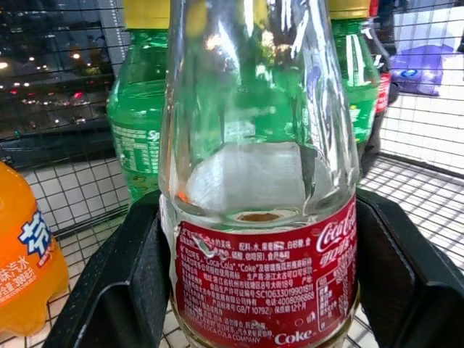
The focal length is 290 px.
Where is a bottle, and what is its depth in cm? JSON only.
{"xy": [229, 243], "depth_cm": 6.0}
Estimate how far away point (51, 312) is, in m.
0.17
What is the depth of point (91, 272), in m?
0.06
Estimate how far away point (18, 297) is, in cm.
15.1
